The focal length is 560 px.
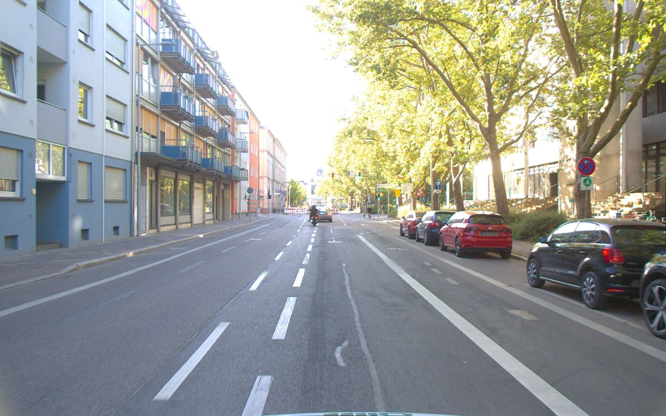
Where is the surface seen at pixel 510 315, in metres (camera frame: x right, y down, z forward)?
(2.55, 1.56, 8.29)

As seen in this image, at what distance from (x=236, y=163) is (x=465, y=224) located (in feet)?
137

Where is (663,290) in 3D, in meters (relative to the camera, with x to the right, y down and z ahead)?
(4.19, 1.06, 7.22)

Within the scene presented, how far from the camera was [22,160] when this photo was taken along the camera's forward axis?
16.6 m

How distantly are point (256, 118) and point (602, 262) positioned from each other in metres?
66.1

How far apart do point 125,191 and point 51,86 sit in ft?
21.4

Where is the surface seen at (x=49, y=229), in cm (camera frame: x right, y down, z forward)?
(-1011, 83, 1956)

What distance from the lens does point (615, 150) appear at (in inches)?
1321

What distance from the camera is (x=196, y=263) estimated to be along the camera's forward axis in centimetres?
1570

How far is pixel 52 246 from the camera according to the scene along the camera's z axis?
18768 millimetres

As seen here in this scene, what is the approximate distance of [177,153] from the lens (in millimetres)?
30545

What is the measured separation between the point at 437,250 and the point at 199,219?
23.8m

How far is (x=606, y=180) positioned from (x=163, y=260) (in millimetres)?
27516

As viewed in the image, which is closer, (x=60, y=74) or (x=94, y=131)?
(x=60, y=74)

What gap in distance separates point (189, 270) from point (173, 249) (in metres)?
7.81

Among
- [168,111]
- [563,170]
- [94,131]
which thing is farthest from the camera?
[168,111]

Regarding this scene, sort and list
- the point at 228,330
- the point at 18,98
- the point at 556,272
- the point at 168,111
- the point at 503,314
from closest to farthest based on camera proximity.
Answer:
the point at 228,330 → the point at 503,314 → the point at 556,272 → the point at 18,98 → the point at 168,111

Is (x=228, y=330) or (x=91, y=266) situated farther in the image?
(x=91, y=266)

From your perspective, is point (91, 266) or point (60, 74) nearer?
point (91, 266)

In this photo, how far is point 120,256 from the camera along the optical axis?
1803cm

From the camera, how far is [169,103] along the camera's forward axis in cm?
3053

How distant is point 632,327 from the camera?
7.68 meters

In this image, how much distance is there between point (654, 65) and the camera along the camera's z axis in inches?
696
